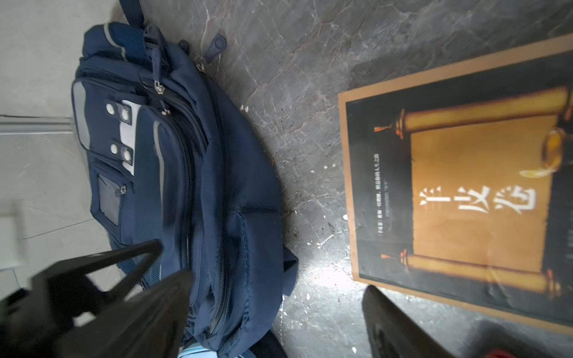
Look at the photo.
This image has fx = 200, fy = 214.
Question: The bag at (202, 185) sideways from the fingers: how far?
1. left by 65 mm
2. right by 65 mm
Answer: 1.

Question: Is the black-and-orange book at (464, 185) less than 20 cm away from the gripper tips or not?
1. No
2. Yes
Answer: 2.

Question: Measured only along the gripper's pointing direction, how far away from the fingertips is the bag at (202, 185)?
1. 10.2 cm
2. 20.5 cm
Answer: 1.

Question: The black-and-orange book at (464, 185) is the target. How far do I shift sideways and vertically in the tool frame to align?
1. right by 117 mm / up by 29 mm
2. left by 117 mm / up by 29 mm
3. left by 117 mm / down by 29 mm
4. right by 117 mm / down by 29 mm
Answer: 1.

